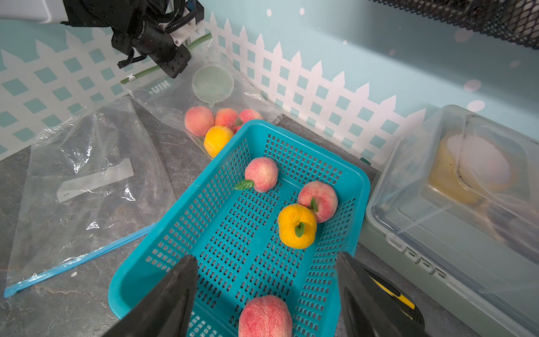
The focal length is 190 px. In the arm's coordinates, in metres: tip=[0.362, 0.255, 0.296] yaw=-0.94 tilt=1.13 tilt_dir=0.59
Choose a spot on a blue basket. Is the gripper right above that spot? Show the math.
Blue basket: at (217, 225)
Going straight down, the gripper lands at: (253, 303)
Offset right in the image: about -0.077 m
Offset up in the image: about 0.124 m
Image right, in the arm's axes = (cos(yaw), sin(yaw)) = (cos(-0.94), sin(-0.94)) = (0.590, -0.808)
Image up, in the arm's axes = (-sin(yaw), cos(yaw)) = (0.808, 0.590)
Move = offset right * image right + offset up * image up = -0.077 * (0.590, -0.808) + 0.124 * (0.808, 0.590) = (0.055, 0.135) m
Goal = tip + move = (0.362, 0.255) + (0.055, 0.135) = (0.417, 0.390) m
Distance to move = sqrt(0.055^2 + 0.135^2) = 0.146 m
Lined up (within 0.02 m)? 0.146 >= 0.02, so no
